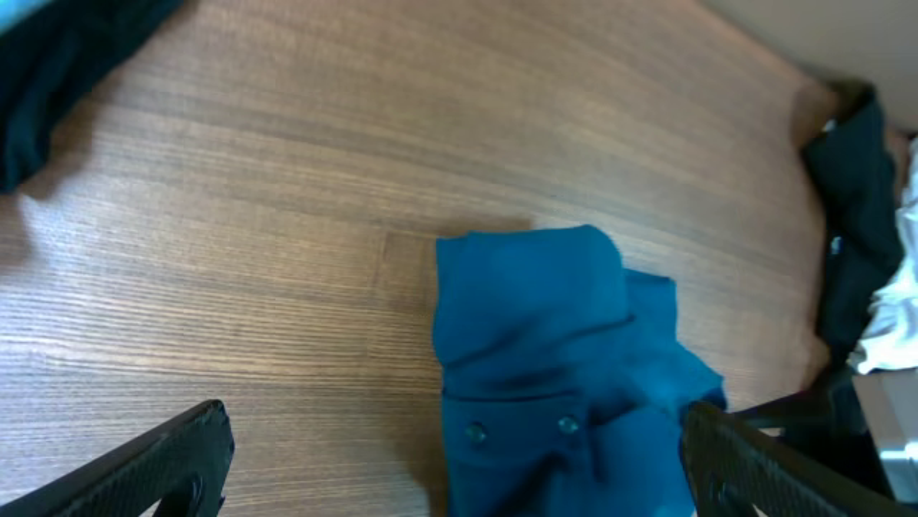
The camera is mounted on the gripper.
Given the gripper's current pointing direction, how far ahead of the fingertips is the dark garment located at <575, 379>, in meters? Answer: 0.148 m.
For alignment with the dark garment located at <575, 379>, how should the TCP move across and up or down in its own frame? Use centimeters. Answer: 7.0 cm to the right and 11.5 cm down.
